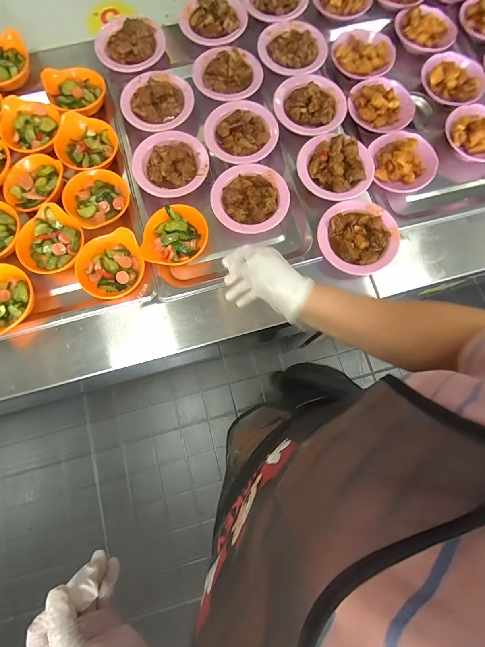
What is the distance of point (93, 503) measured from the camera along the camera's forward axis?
1.171 m

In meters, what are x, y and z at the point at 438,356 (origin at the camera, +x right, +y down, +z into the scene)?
(0.194, 0.033, 0.312)

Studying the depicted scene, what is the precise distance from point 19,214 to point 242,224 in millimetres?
417

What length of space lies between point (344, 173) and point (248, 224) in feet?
0.669

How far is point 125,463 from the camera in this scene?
1217 mm

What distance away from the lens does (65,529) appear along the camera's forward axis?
1.128 metres

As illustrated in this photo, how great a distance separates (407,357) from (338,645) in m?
0.256

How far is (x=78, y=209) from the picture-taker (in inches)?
23.13

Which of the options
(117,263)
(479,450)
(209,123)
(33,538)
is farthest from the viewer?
(33,538)

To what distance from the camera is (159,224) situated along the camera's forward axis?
57.8 cm

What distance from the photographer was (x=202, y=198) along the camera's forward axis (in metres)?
0.634

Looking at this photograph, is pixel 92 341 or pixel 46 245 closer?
pixel 46 245

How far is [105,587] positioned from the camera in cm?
32.4

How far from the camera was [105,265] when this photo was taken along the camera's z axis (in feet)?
1.805

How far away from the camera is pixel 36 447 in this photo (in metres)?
1.216

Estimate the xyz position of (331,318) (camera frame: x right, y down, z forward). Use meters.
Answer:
(0.105, -0.006, 0.372)

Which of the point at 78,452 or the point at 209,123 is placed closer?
the point at 209,123

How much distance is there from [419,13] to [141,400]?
137.3cm

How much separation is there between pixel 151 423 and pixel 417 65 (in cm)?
133.2

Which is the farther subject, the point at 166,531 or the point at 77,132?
the point at 166,531

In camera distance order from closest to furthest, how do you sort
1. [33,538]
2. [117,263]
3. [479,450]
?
1. [479,450]
2. [117,263]
3. [33,538]

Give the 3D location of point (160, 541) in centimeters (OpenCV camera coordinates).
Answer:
(-29.5, 78.4, 113.5)

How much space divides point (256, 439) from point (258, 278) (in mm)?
207
